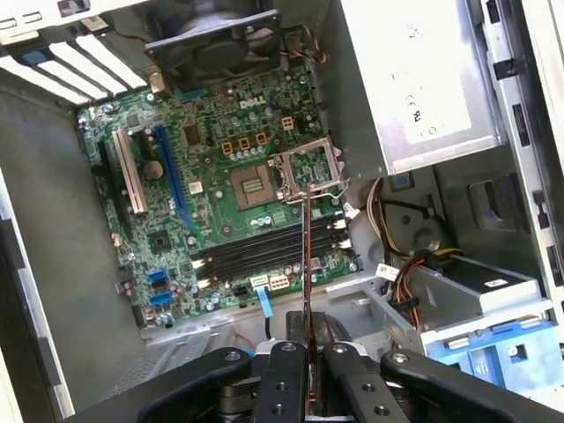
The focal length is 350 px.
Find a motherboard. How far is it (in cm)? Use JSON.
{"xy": [203, 172], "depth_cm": 36.4}
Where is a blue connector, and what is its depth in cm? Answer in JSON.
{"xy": [163, 299], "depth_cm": 36.5}
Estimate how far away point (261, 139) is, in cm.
35.9
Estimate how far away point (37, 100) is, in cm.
30.7
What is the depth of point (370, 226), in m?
0.377
